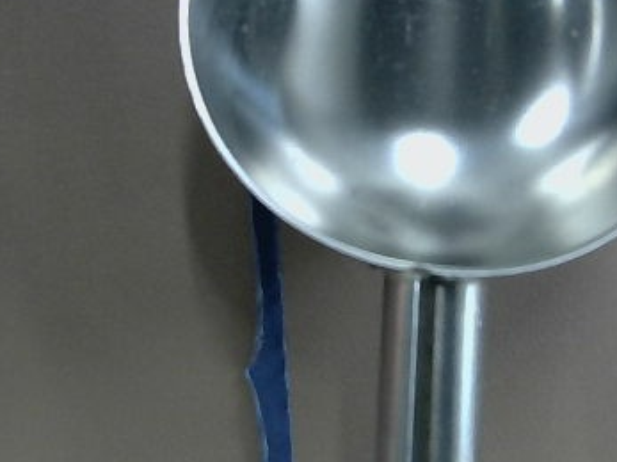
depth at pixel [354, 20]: 17.0 centimetres
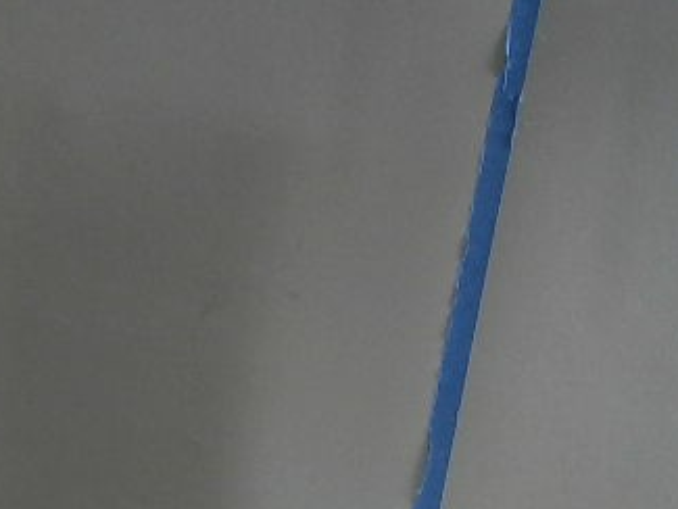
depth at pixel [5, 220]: 35.4 centimetres
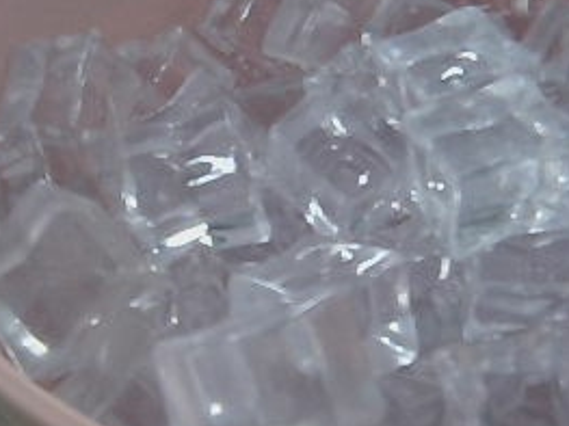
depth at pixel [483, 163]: 17.5 centimetres
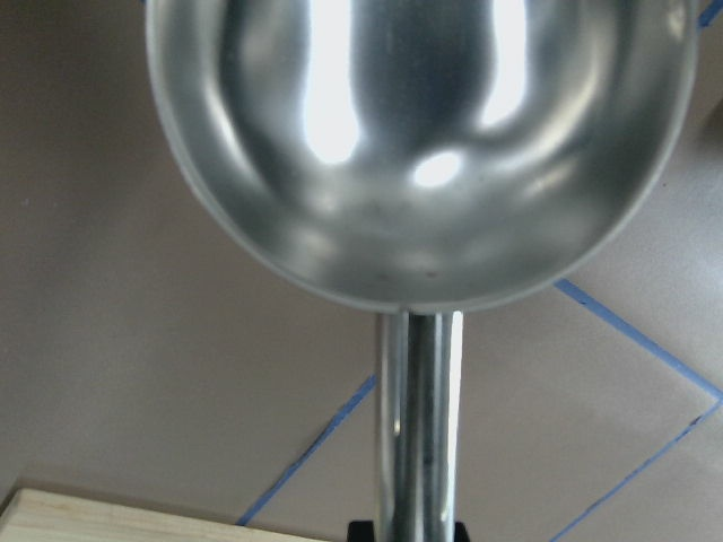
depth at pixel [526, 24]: 13.2 centimetres
